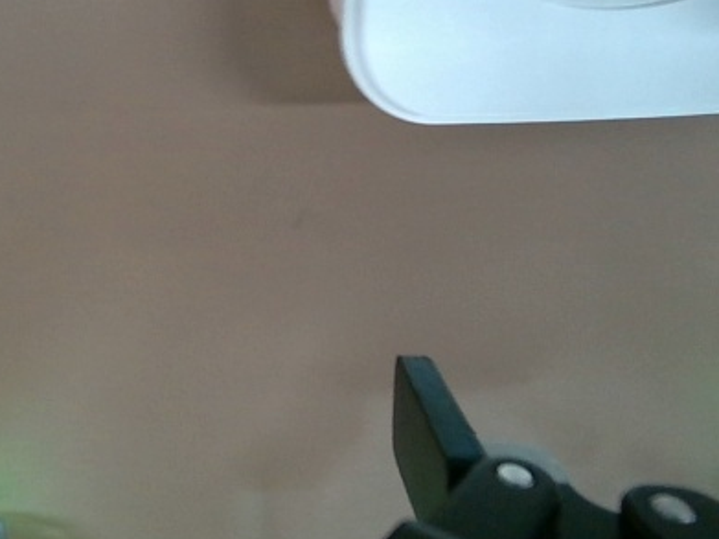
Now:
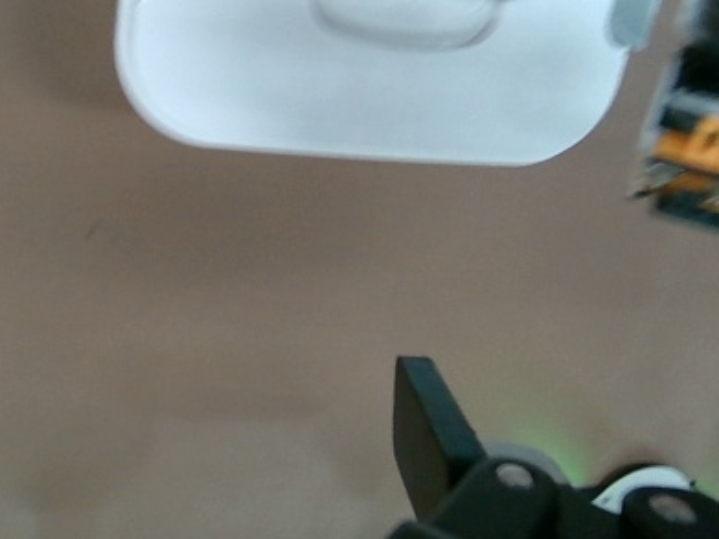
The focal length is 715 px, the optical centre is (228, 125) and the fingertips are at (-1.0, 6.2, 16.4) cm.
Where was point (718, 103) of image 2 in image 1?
out of view
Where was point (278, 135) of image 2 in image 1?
[504, 109]
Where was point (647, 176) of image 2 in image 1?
out of view
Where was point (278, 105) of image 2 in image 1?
[503, 80]
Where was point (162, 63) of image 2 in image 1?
[389, 53]
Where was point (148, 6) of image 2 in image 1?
out of view
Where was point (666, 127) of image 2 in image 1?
out of view
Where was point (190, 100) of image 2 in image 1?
[418, 85]
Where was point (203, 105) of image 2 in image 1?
[430, 89]
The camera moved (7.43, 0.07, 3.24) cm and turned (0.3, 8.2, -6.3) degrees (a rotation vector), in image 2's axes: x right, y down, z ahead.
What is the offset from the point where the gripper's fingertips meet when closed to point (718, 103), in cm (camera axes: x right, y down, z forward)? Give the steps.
Match in image 1: out of view, so can't triangulate
Estimated depth ≈ 16.5 cm
Right of the camera = (x - centre x) · depth / focal length = (718 - 228) · 16.5 / 715 = 11.3 cm
Down from the camera = (y - centre y) · depth / focal length = (103 - 125) · 16.5 / 715 = -0.5 cm
From the fingertips = (right, down, depth) - fingertips = (11.3, -0.5, 16.5) - (-1.0, 6.2, 16.4) = (12.3, -6.7, 0.1) cm
Between the fingers? no
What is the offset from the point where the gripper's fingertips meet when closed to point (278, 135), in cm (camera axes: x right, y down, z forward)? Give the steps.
Match in image 1: (504, 109)
Lens distortion: small
Corrected for the turn = (504, 109) rotated by (-0.3, -8.2, 6.3) degrees = (392, 137)
Parallax in x = 392 - 278 = 114 px
Pixels from centre = 392 - 228 = 164 px
Depth = (focal length · move right - pixels from centre · move ahead) / parallax = (715 · 7.43 - 164 · 3.24) / 114 = (5312.45 - 531.36) / 114 = 4781.09 / 114 = 41.9 cm
Right of the camera = (x - centre x) · depth / focal length = (278 - 228) · 41.9 / 715 = 2.9 cm
Down from the camera = (y - centre y) · depth / focal length = (135 - 125) · 41.9 / 715 = 0.6 cm
From the fingertips = (right, down, depth) - fingertips = (2.9, 0.6, 41.9) - (-1.0, 6.2, 16.4) = (3.9, -5.6, 25.5) cm
Between the fingers? no
